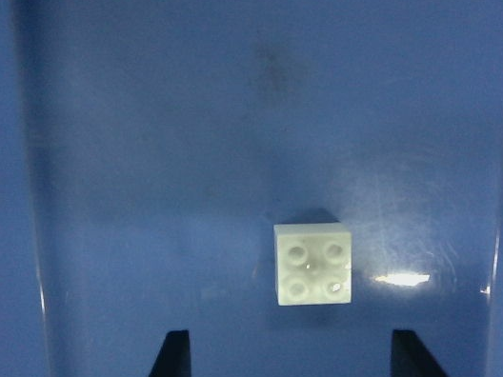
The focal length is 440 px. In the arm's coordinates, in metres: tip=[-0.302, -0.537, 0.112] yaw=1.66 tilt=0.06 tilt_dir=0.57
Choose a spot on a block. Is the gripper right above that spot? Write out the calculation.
Block: at (312, 251)
Where the gripper would land: (286, 308)
Offset right in the image: about 0.012 m
Offset up in the image: about 0.024 m
Image right, in the arm's axes = (cos(yaw), sin(yaw)) = (cos(1.66), sin(1.66)) = (-0.089, 0.996)
Image up, in the arm's axes = (-sin(yaw), cos(yaw)) = (-0.996, -0.089)
Move = offset right * image right + offset up * image up = 0.012 * (-0.089, 0.996) + 0.024 * (-0.996, -0.089) = (-0.025, 0.010) m
New position = tip + move = (-0.302, -0.537) + (-0.025, 0.010) = (-0.327, -0.527) m
Length of the move = sqrt((-0.025)^2 + 0.010^2) = 0.027 m
Lined up (within 0.02 m)? 0.027 >= 0.02, so no
